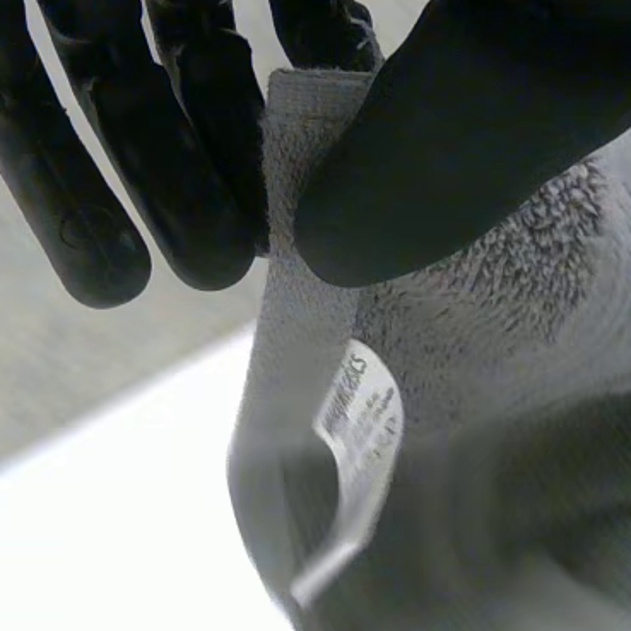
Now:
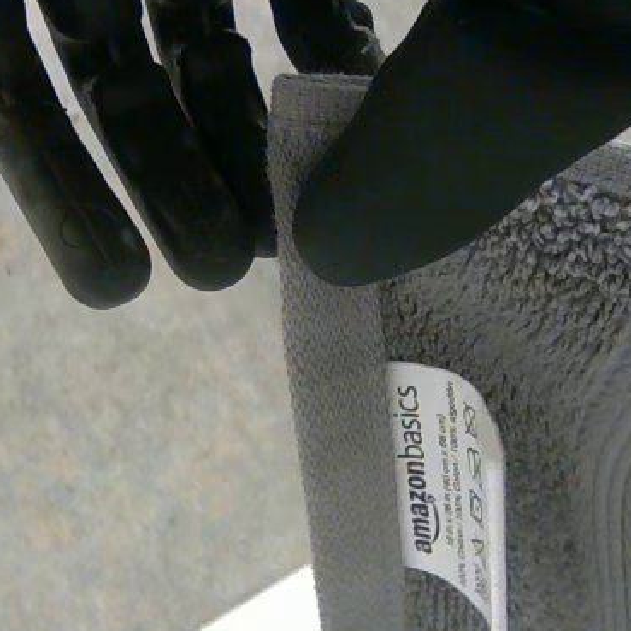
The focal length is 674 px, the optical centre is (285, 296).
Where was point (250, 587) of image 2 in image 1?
[131, 385]
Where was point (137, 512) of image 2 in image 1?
[20, 319]
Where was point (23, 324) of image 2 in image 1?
out of view
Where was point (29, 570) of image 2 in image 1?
out of view
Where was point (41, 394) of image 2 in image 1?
out of view
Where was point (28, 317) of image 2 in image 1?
out of view
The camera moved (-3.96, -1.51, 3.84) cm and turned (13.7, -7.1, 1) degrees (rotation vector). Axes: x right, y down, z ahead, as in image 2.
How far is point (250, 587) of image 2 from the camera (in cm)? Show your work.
Match in image 1: (131, 385)
Lens distortion: small
With the camera's turn undone = (131, 385) rotated by (-13.7, 7.1, -1) degrees = (213, 556)
Shift in x = 213 − 250 = -37 px
Pixels from centre = 213 − 285 = -72 px
Depth = (focal length × move right − pixels from centre × move ahead) / shift = (674 × (-3.96) − (-72) × 3.84) / (-37) = (-2669.04 − (-276.48)) / (-37) = -2392.56 / (-37) = 64.7 cm
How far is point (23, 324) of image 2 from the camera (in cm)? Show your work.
Match in image 1: out of view, so can't triangulate
Estimated depth ≈ 60.8 cm
